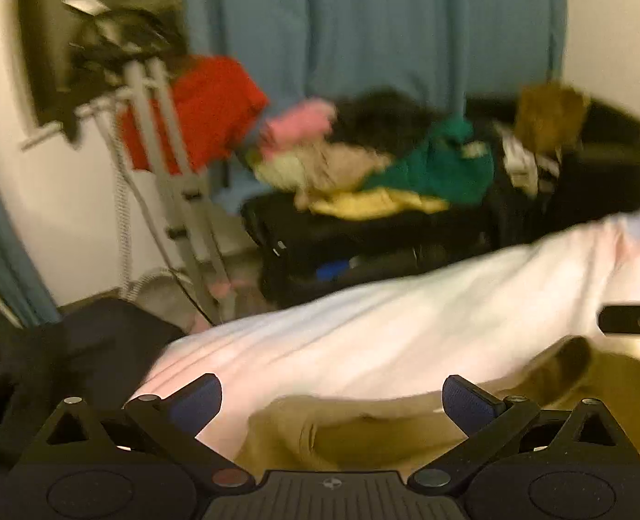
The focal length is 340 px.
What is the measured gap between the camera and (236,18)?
0.819m

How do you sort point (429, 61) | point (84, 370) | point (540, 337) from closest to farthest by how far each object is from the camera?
1. point (84, 370)
2. point (540, 337)
3. point (429, 61)

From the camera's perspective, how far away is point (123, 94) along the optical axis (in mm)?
577

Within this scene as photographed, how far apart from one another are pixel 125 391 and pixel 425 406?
231 millimetres

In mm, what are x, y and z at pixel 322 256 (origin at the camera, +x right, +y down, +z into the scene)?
(6, -9, 795)

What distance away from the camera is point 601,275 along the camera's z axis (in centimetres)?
29.5

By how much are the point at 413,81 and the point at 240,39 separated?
620mm

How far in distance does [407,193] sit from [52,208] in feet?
4.202

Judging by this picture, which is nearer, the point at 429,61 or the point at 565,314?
the point at 565,314

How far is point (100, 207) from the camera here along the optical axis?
43.78 inches

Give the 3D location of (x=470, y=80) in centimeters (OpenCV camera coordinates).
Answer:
(58.9, -73.5, 115.0)

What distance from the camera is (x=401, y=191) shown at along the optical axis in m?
0.804

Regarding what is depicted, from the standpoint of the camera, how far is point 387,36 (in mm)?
987

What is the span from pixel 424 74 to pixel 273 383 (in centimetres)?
123.0

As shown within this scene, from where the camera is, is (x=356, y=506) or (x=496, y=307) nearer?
(x=356, y=506)

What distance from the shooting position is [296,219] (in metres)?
0.814

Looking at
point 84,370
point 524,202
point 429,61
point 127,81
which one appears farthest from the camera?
point 429,61

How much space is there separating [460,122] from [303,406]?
92.9 centimetres

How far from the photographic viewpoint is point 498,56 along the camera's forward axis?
3.633 ft

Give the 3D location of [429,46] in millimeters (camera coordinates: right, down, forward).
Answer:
(388, -796, 1041)

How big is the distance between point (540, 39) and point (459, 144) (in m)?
0.974

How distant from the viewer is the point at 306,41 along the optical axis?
923mm

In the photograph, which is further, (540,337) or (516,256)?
(516,256)
